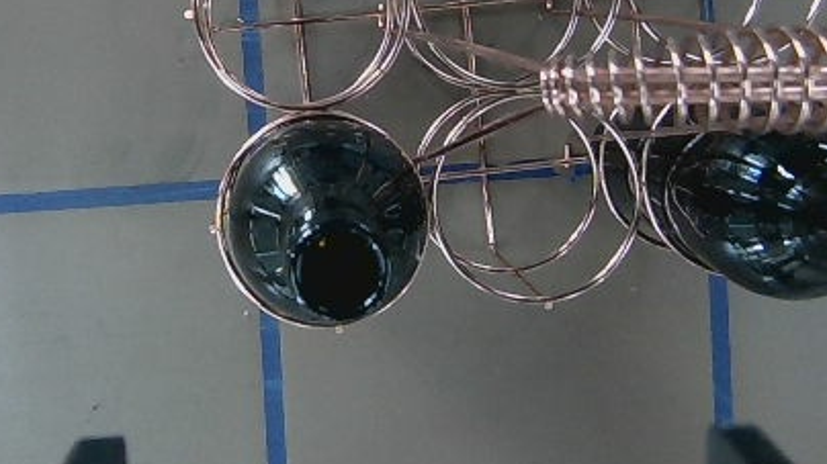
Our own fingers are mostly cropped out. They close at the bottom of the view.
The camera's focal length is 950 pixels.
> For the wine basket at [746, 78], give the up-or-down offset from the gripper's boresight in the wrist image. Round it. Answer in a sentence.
In the gripper's frame, the wine basket at [746, 78] sits relative to its pointing line, up or down, at 6 cm up.
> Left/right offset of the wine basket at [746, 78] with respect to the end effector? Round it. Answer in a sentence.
The horizontal offset in the image from the tool tip to the wine basket at [746, 78] is 6 cm to the right.
